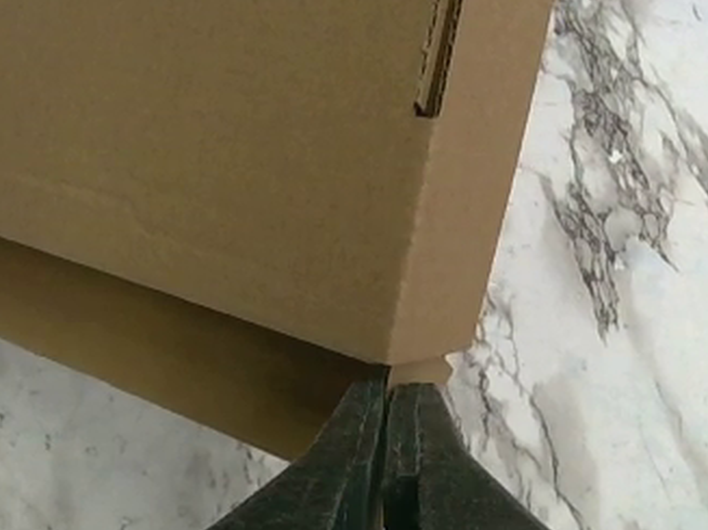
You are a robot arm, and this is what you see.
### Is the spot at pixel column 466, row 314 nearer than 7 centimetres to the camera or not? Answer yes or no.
no

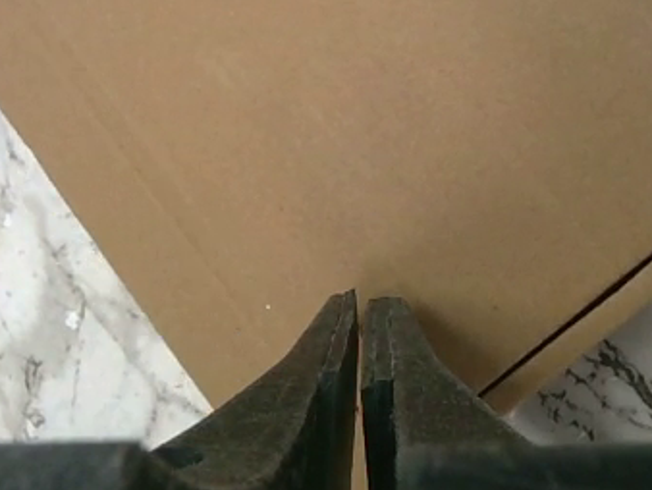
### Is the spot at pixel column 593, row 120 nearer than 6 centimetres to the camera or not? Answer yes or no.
no

